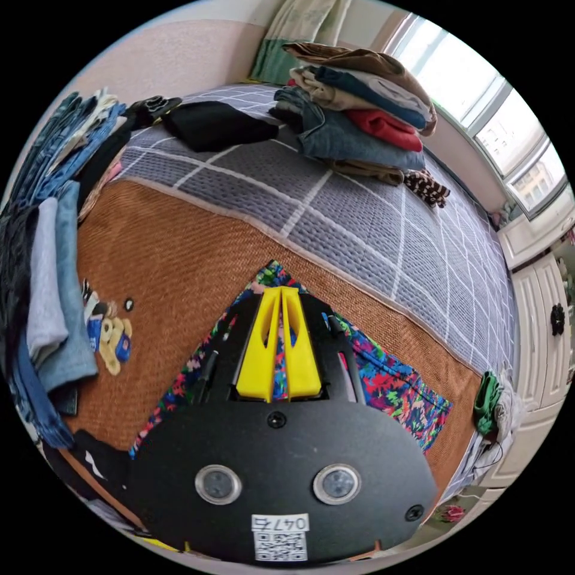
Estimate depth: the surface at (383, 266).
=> Depth: 27.0 centimeters.
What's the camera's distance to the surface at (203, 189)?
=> The depth is 22.6 centimeters.
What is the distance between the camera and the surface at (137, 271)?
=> It's 17.0 centimeters away.
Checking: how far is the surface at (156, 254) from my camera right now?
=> It's about 18.3 centimeters away.
